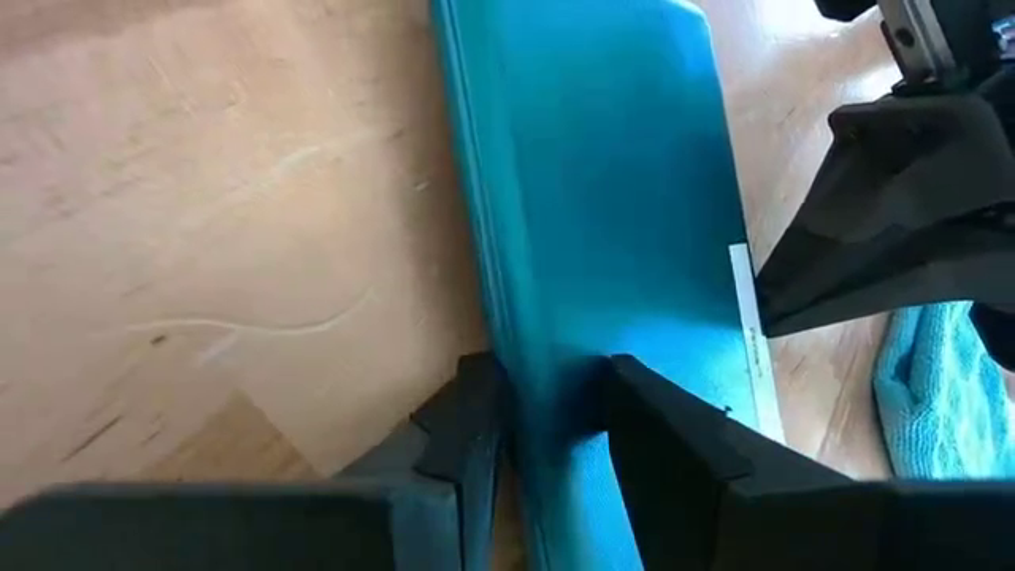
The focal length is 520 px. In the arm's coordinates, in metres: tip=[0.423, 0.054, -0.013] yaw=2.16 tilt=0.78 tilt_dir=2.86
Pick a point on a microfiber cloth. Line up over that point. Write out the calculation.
Microfiber cloth: pixel (957, 390)
Where the gripper would land: (558, 379)
Offset right in the image ≈ 0.190 m
Offset up in the image ≈ -0.010 m
Image right, in the arm's axes = (cos(yaw), sin(yaw)) = (cos(2.16), sin(2.16)) = (-0.556, 0.831)
Image up, in the arm's axes = (-sin(yaw), cos(yaw)) = (-0.831, -0.556)
Move = offset right * image right + offset up * image up = 0.190 * (-0.556, 0.831) + (-0.010) * (-0.831, -0.556) = (-0.097, 0.163) m
Target = tip + move = (0.423, 0.054) + (-0.097, 0.163) = (0.326, 0.217) m
Length of the move = sqrt((-0.097)^2 + 0.163^2) = 0.190 m
Lined up to begin with (within 0.02 m)? 0.190 >= 0.02, so no
